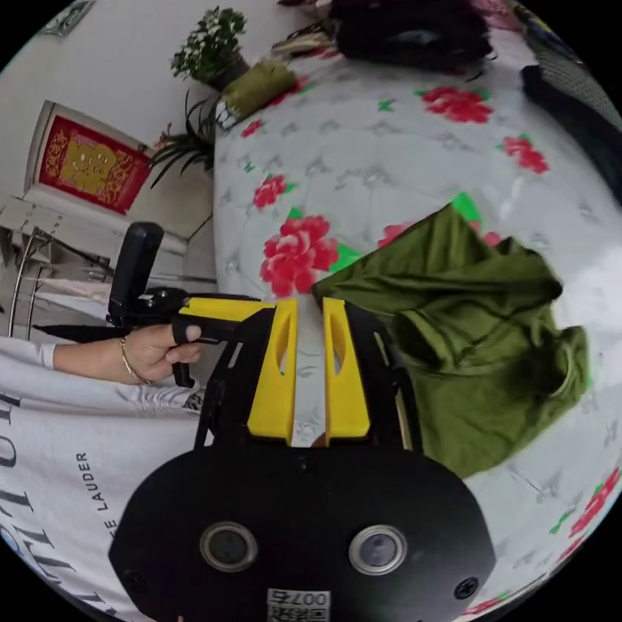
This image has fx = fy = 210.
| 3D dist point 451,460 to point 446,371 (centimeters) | 12.0 |
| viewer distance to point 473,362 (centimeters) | 21.4 |
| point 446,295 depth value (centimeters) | 24.7 |
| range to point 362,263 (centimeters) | 30.8 |
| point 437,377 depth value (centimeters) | 23.8 |
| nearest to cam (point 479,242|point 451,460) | point 451,460 |
